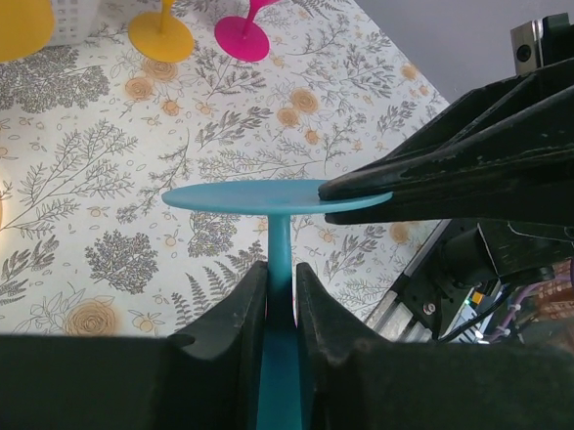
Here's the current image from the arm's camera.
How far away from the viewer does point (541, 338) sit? Approximately 0.873 metres.
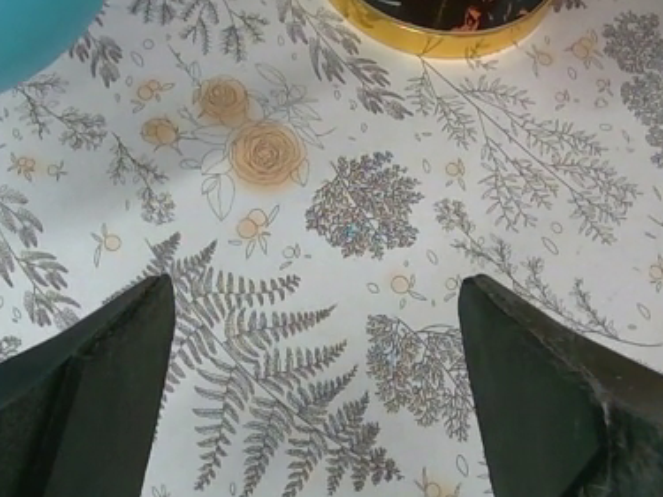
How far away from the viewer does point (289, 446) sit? Approximately 0.315 metres.
